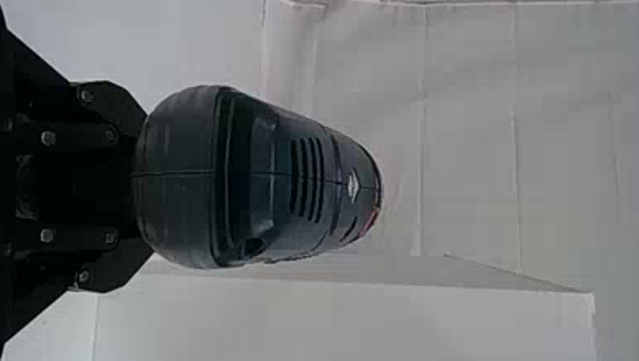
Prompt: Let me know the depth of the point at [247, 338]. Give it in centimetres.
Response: roughly 28.6 cm

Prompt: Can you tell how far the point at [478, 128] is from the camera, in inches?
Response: roughly 34.9 in

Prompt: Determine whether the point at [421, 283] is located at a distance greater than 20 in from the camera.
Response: no

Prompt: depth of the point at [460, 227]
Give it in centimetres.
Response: roughly 85.5 cm

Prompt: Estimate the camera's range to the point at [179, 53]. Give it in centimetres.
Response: roughly 45.8 cm

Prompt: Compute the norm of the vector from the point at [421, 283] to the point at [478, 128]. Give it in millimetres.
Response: roughly 697 mm

